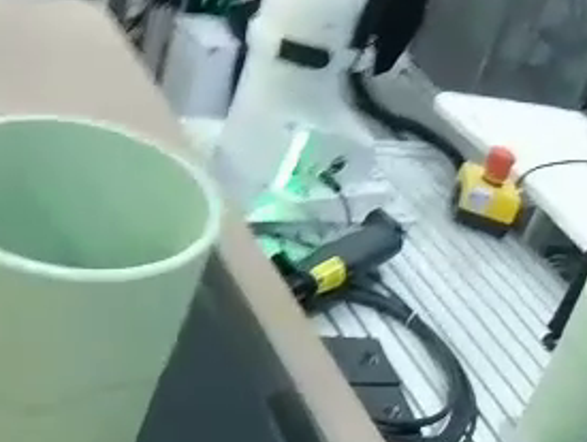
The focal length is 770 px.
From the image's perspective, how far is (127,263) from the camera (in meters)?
0.253

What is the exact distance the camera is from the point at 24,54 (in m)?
0.686

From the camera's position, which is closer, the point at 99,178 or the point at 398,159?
the point at 99,178

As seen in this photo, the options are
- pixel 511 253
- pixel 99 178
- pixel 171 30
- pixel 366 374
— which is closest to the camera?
pixel 99 178

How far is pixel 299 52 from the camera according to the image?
803 millimetres

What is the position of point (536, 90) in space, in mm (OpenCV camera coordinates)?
(991, -520, 3007)

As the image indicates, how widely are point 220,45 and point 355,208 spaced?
3.689 feet

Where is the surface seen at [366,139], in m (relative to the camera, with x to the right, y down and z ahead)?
(0.087, -0.095, 0.906)

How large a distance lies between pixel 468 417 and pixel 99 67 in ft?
1.523

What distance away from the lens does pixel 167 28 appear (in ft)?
7.210

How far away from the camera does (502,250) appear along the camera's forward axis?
37.25 inches

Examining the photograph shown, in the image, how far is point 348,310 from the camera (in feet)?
2.418

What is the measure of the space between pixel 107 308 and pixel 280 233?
0.595 meters

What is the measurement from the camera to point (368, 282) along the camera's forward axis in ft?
2.546

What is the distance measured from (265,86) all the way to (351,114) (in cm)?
11.3

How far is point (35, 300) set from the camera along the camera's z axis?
0.174m

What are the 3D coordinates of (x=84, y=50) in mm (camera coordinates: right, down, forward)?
(-202, -171, 733)

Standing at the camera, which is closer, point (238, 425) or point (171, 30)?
point (238, 425)

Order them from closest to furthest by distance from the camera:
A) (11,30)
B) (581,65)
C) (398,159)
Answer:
(11,30) < (398,159) < (581,65)

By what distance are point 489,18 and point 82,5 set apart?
8.686 ft

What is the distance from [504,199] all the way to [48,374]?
822 millimetres

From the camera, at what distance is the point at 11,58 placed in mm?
671

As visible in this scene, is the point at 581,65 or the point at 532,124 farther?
the point at 581,65
